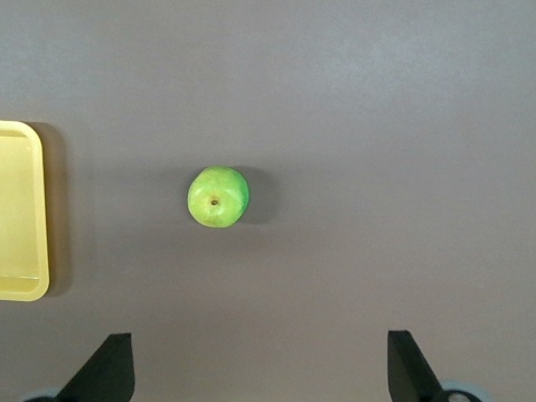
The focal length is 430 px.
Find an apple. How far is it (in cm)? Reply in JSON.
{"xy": [219, 196], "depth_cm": 54.7}
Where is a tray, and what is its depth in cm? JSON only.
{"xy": [38, 214], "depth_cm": 60.6}
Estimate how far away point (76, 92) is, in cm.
60.6
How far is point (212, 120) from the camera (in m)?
0.60
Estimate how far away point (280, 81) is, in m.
0.59
